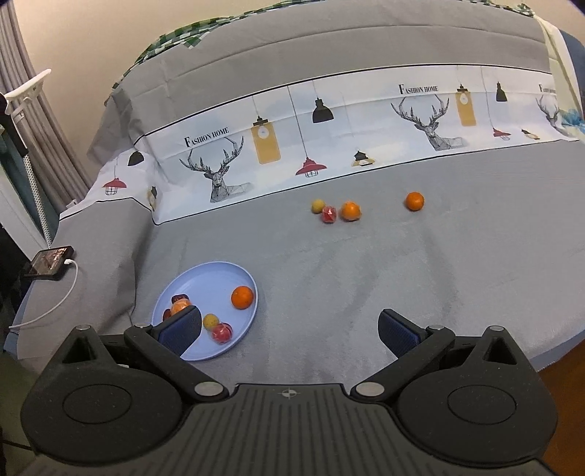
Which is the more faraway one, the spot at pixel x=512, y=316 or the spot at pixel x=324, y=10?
spot at pixel x=324, y=10

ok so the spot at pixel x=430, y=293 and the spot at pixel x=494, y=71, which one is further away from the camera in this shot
spot at pixel x=494, y=71

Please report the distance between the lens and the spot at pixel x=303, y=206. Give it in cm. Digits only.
58.8

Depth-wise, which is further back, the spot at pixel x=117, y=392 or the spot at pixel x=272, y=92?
spot at pixel x=272, y=92

